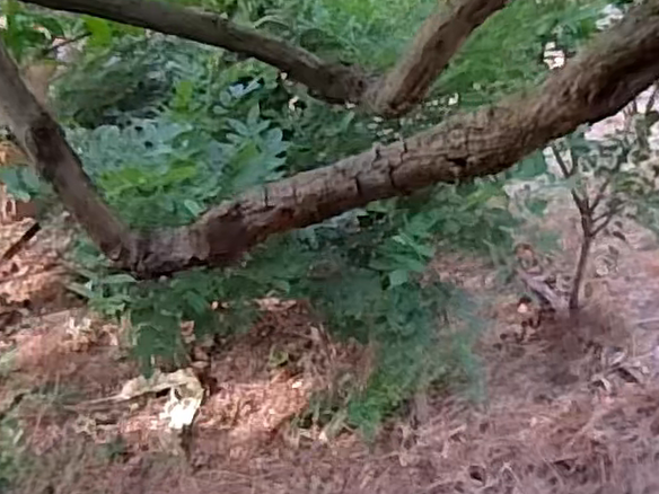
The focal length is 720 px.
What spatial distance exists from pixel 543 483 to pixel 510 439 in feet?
0.624

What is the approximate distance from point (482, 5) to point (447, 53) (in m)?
0.027

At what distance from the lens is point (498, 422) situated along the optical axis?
2329mm

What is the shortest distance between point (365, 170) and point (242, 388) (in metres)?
2.583

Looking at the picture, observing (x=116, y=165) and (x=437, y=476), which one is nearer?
(x=116, y=165)

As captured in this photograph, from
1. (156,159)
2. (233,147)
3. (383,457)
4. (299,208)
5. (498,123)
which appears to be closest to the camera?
(498,123)

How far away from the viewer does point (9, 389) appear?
8.802 ft

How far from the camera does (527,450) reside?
7.273 feet

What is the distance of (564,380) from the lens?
8.147 feet

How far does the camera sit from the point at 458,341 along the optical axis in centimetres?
242.5

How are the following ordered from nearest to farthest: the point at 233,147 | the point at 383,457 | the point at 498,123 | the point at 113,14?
the point at 498,123
the point at 113,14
the point at 233,147
the point at 383,457

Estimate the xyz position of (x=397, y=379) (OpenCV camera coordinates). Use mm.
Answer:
(223, 431, 2378)

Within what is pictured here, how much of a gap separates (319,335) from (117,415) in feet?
2.581

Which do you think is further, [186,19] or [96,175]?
[96,175]

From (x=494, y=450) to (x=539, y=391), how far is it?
12.77 inches

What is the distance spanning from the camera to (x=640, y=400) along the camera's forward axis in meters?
2.304

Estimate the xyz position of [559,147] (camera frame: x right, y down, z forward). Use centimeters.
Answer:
(72.2, -31.6, 227.2)

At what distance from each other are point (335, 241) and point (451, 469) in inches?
30.36

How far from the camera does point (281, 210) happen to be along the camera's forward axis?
0.261 metres

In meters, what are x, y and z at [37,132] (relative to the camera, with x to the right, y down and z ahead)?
(-0.108, -0.043, 0.267)

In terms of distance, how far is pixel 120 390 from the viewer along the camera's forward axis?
2.821m

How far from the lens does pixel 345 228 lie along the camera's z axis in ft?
6.930

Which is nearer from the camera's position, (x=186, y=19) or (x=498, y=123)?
(x=498, y=123)
